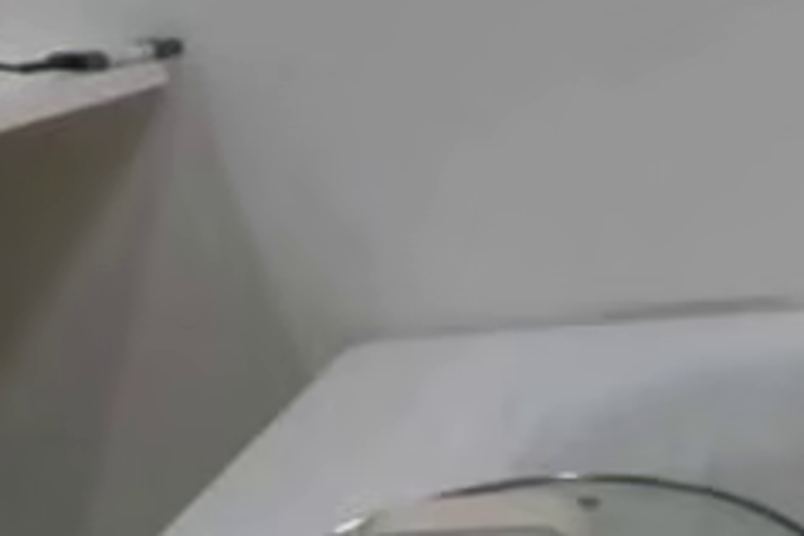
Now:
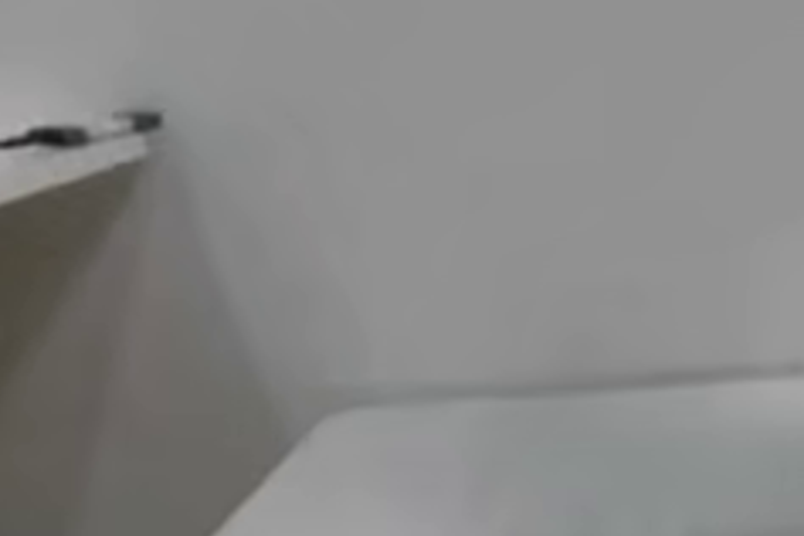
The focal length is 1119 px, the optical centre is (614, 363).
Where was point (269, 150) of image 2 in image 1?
[290, 77]
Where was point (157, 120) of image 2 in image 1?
[178, 47]
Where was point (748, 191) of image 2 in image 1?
[773, 118]
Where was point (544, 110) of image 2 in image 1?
[567, 34]
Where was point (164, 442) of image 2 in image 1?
[187, 373]
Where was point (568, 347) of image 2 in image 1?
[590, 277]
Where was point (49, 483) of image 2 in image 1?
[73, 414]
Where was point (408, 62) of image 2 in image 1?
out of view
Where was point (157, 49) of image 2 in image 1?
out of view
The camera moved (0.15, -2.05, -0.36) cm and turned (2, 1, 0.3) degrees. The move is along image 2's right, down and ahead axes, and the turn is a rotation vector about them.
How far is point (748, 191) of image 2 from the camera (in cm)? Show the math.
Match in image 1: (773, 118)
Lens distortion: small
With the camera's turn undone = (773, 118) rotated by (-2, -1, -0.3) degrees = (751, 158)
Disparity in y = 158 − 191 = -33 px
Pixels from centre = 158 − 363 = -205 px
Depth = (focal length × move down − pixels from centre × move ahead) ÷ disparity = (1119 × (-2.05) − (-205) × (-0.36)) ÷ (-33) = (-2293.95 − 73.8) ÷ (-33) = -2367.75 ÷ (-33) = 71.8 cm
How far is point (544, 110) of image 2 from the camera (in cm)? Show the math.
Match in image 1: (567, 34)
Lens distortion: small
With the camera's turn undone = (567, 34) rotated by (-2, -1, -0.3) degrees = (546, 76)
Disparity in y = 76 − 110 = -34 px
Pixels from centre = 76 − 363 = -287 px
Depth = (focal length × move down − pixels from centre × move ahead) ÷ disparity = (1119 × (-2.05) − (-287) × (-0.36)) ÷ (-34) = (-2293.95 − 103.32) ÷ (-34) = -2397.27 ÷ (-34) = 70.5 cm
